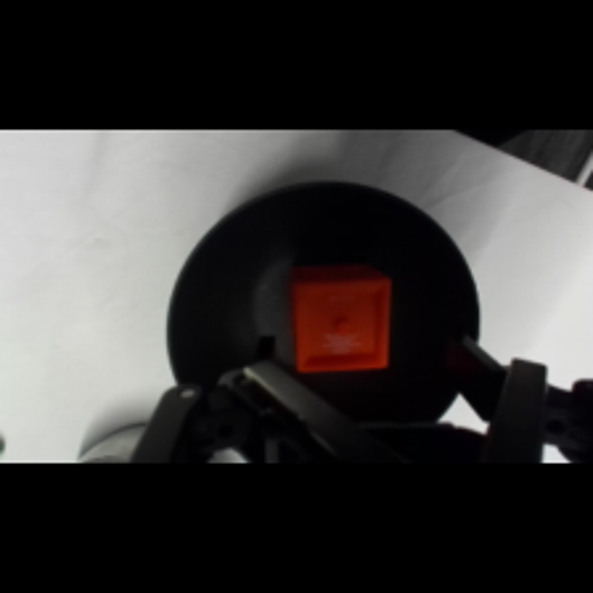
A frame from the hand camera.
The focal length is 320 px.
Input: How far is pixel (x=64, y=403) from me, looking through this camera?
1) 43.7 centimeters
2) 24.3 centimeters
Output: 2)
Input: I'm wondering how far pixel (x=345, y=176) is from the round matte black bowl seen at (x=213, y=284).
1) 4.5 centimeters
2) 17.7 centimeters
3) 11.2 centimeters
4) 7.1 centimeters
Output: 3)
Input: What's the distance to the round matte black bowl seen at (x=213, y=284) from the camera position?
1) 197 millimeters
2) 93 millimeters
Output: 1)
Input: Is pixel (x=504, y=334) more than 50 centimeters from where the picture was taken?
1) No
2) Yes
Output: 1)
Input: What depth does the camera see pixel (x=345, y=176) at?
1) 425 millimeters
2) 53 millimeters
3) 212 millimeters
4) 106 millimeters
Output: 3)
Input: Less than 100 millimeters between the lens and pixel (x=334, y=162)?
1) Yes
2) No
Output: 2)
